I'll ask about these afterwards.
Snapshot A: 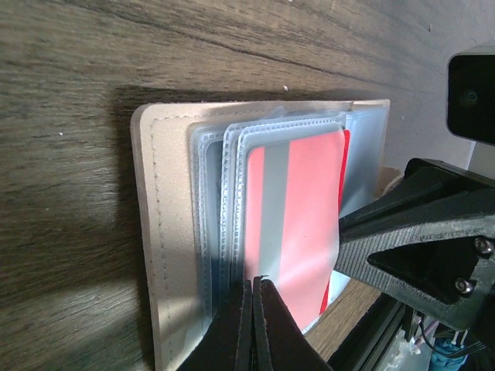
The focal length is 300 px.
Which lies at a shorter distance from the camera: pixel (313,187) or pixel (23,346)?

Pixel (23,346)

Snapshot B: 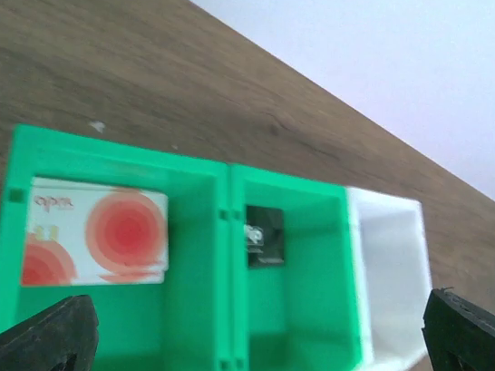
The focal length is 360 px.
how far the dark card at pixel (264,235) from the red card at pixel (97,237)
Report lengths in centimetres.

About 14.9 cm

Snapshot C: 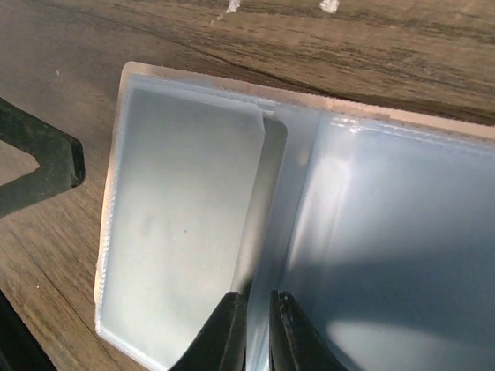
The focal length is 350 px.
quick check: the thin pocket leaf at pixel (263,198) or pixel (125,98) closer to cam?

The thin pocket leaf at pixel (263,198)

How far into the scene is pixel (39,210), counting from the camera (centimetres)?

About 19.1 cm

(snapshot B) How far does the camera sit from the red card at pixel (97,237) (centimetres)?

About 22.6 cm

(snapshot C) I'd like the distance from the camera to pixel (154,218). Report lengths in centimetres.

About 11.0 cm

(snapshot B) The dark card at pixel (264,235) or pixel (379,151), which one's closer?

The dark card at pixel (264,235)

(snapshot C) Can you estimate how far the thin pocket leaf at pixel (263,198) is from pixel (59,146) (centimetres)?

About 6.9 cm

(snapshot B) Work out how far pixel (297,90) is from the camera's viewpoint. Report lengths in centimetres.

About 42.1 cm

